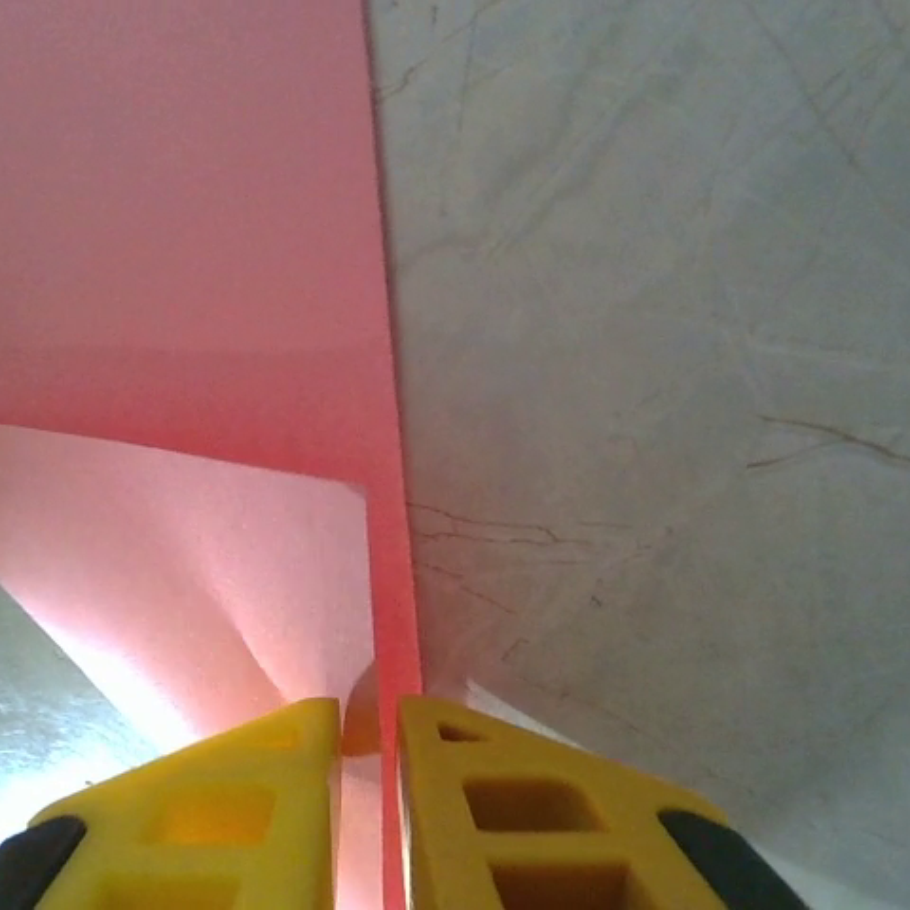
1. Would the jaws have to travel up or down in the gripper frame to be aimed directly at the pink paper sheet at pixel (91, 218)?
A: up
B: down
A
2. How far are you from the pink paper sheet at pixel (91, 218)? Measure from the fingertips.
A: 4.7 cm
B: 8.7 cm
B
